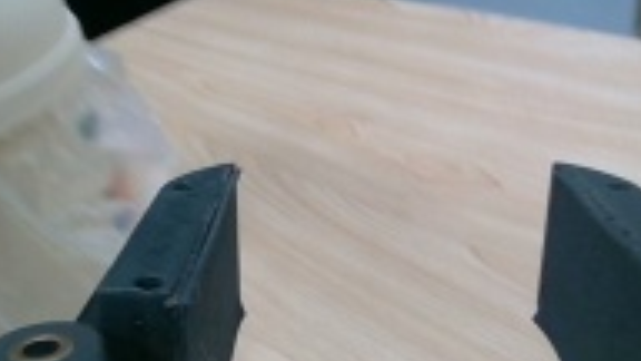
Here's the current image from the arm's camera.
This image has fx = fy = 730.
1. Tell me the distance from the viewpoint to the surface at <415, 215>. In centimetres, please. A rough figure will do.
Roughly 36 centimetres.
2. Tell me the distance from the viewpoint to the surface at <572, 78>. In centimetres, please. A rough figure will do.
Roughly 45 centimetres.
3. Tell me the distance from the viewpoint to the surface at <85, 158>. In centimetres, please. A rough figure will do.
Roughly 29 centimetres.
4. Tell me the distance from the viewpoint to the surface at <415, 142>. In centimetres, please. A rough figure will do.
Roughly 42 centimetres.
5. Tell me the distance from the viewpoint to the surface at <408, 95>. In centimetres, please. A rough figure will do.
Roughly 47 centimetres.
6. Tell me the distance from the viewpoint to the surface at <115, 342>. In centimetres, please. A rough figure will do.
Roughly 7 centimetres.
